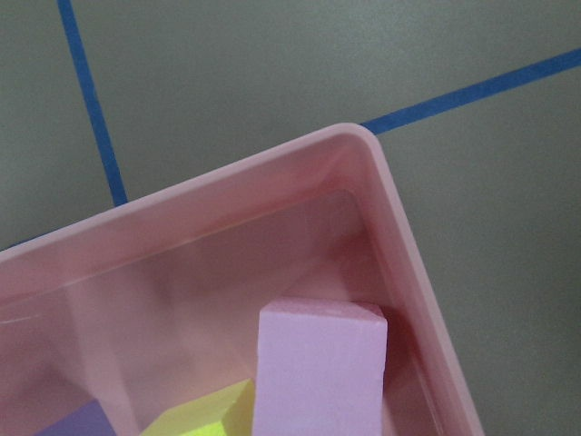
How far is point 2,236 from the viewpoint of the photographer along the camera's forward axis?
0.30m

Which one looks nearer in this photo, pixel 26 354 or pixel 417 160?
pixel 417 160

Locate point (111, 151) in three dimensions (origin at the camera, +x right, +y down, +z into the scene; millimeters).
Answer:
(-124, -45, 290)

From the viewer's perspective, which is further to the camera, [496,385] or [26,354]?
[26,354]

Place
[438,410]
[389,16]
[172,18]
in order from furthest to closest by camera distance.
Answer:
1. [172,18]
2. [389,16]
3. [438,410]

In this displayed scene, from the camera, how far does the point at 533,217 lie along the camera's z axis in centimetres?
24.8

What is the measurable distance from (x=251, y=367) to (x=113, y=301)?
103mm

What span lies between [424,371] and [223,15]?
26.0cm

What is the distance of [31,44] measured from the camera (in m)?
0.30

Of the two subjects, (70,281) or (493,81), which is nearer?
(493,81)

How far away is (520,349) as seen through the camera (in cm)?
24.6

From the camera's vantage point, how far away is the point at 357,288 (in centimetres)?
25.8

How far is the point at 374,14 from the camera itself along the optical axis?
0.877ft

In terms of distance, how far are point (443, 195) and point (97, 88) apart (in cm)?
24.5

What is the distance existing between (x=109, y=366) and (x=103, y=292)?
4.9 centimetres

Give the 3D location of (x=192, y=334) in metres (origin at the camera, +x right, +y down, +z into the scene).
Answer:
(-0.064, 0.077, 0.272)

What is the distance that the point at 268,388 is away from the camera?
203 millimetres

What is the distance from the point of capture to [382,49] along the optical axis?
10.46 inches

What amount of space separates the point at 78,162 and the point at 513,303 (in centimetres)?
29.8

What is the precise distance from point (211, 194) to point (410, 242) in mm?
89

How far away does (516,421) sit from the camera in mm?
244

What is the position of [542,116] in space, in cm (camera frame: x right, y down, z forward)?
(15.1, -6.0, 25.0)

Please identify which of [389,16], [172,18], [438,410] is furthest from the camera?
[172,18]
